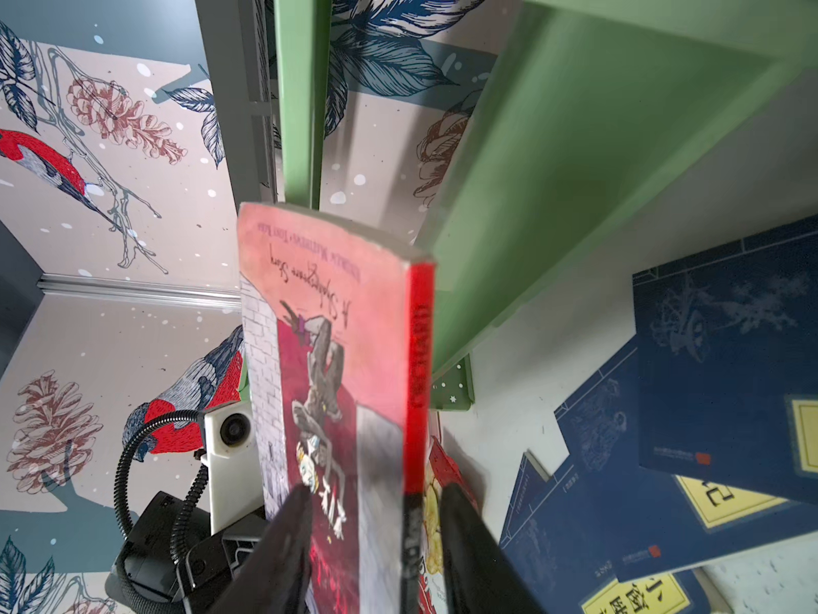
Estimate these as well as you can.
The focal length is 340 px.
Operator: For someone standing in front of the camera and facing it, is the book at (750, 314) to their left or right? Answer in JSON.
Robot: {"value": "left"}
Operator: In the camera's view, shifting the gripper which way, right or left, would narrow the sideways gap to the book? Answer in JSON.
Robot: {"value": "right"}
Operator: Suppose the planner mirrors the frame horizontally. Which side, left or right, holds the cover at (675, 521)? Answer in JSON.
Robot: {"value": "left"}
